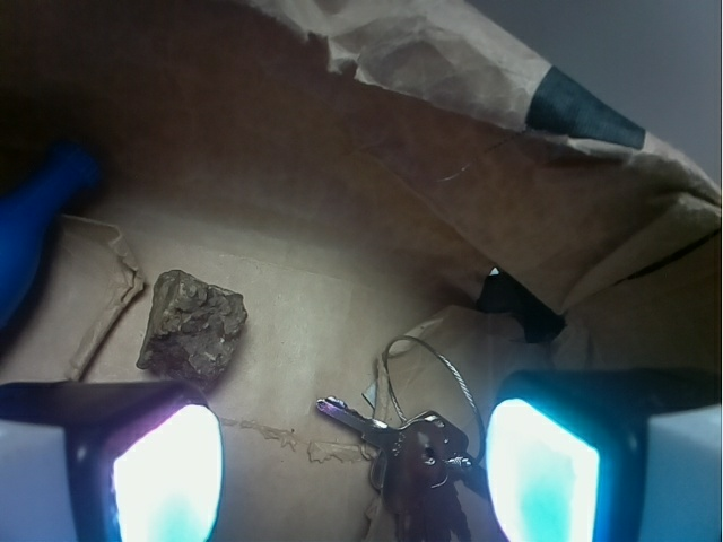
Please report how much more distance separates the camera from the spot at pixel (247, 201) than from the spot at pixel (105, 340). Answer in m. Digits only. 0.026
which is deeper the spot at pixel (92, 346) or the spot at pixel (389, 230) spot at pixel (389, 230)
Estimate depth: the spot at pixel (264, 165). Answer in m. Digits only. 0.135
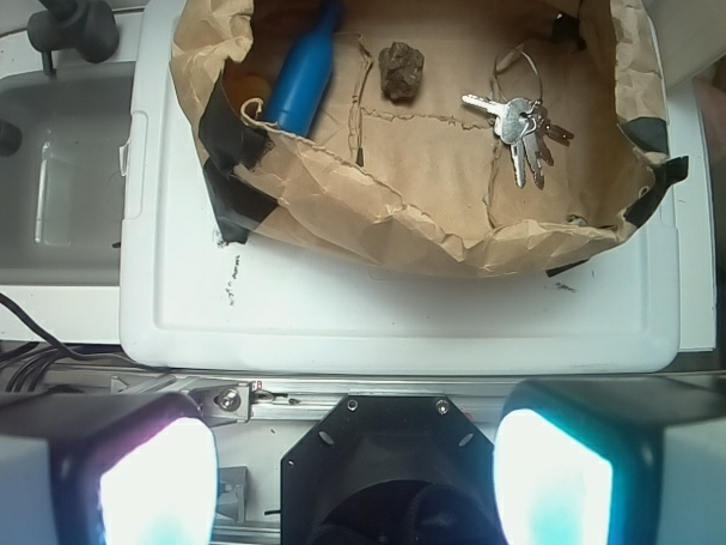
Estimate depth: the spot at pixel (579, 34). Answer in m. Digits only. 0.267
